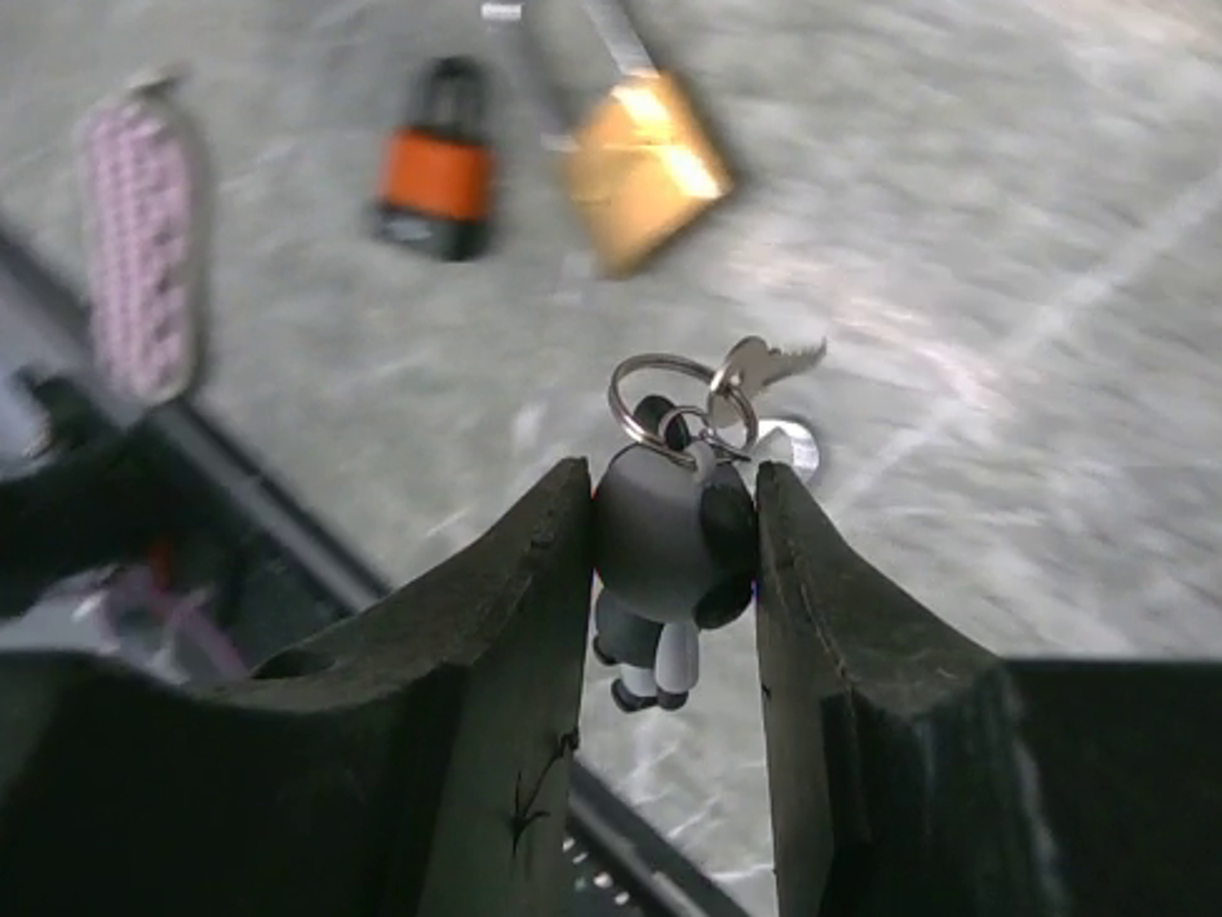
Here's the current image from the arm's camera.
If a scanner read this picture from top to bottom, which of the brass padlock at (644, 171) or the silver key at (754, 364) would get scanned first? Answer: the brass padlock
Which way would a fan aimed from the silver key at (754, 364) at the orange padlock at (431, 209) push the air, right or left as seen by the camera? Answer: left
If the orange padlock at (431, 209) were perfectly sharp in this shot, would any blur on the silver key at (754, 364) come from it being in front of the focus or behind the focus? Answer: in front of the focus
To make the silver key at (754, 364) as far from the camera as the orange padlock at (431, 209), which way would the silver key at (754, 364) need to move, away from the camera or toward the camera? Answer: away from the camera
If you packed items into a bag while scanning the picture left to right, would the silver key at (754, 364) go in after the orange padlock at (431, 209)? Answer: yes
